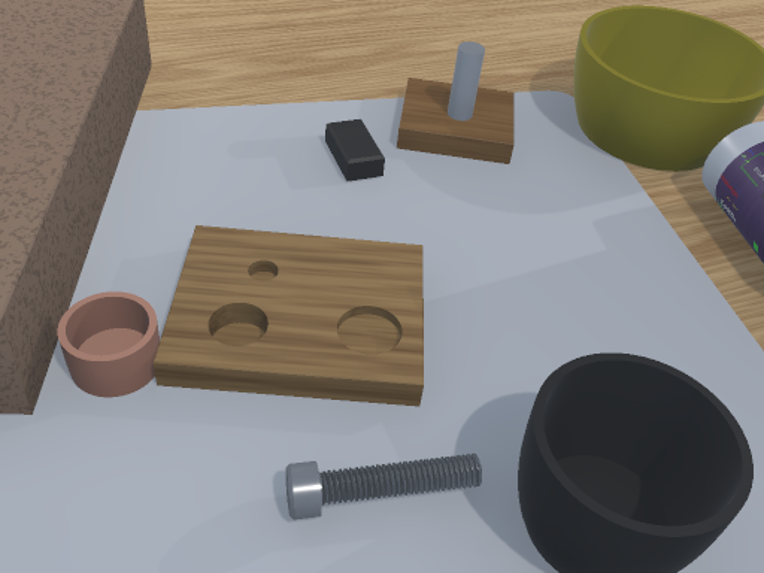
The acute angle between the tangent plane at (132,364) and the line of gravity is 0 deg.
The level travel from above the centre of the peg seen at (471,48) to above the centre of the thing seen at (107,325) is 23.3 cm.
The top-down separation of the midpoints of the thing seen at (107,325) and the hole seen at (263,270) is 6.9 cm.
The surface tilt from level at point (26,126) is 0 deg.
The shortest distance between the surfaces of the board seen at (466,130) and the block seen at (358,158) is 1.7 cm.
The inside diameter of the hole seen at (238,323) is 2.4 cm.
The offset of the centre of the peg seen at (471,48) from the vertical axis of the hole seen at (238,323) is 19.6 cm.
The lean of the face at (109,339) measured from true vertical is 90 deg.
